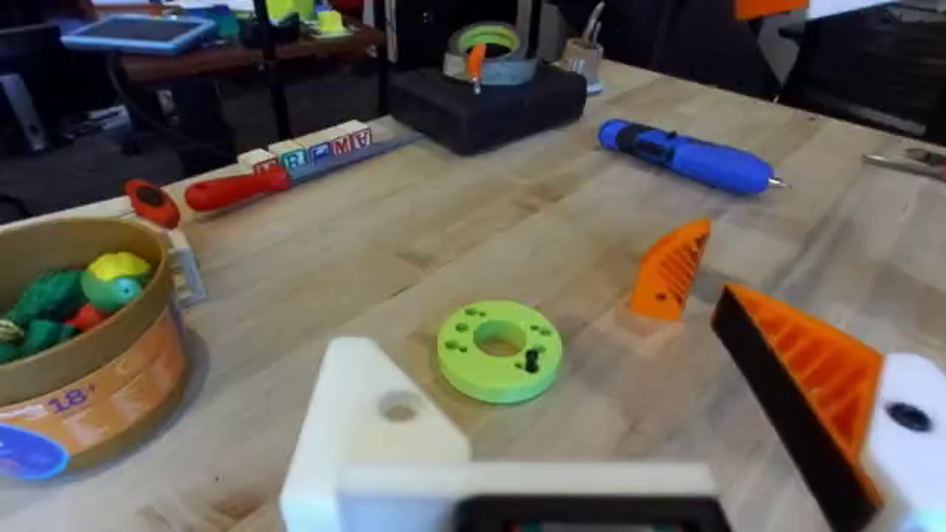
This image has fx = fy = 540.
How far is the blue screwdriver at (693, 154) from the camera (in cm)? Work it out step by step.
Physical size ≈ 4.1 cm
Edges: (687, 177), (697, 141)
Apparent size = √((697 − 687)² + (177 − 141)²) = 37 px
Distance = focal length × physical size ÷ apparent size = 540 × 4.1 ÷ 37 = 59.8 cm
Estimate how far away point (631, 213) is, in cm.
57.3
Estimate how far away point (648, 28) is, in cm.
160.6
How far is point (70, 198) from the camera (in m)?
2.25
